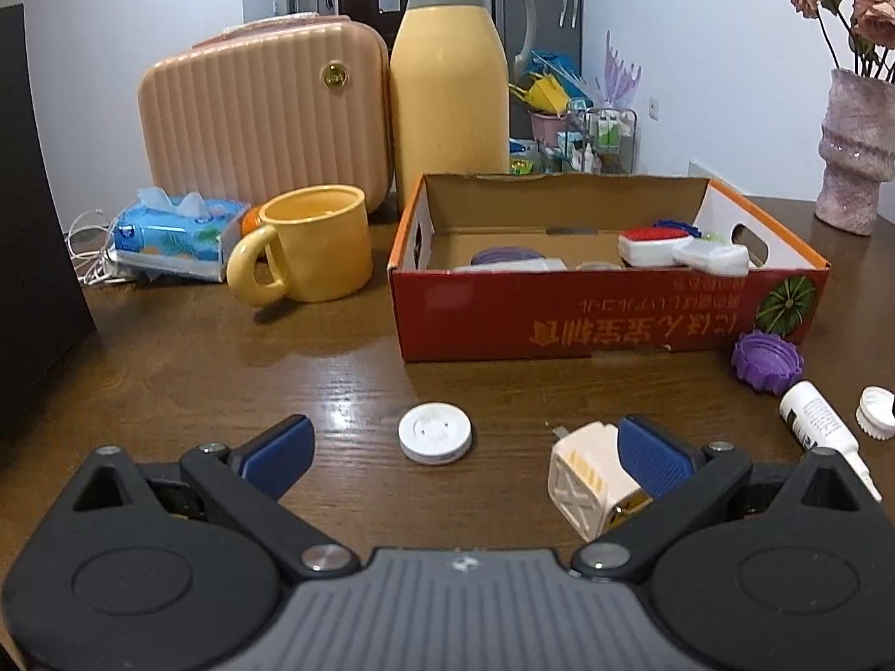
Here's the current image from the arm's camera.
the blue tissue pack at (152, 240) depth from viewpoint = 15.7 inches
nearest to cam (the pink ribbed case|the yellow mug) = the yellow mug
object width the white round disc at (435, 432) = 1.6 inches
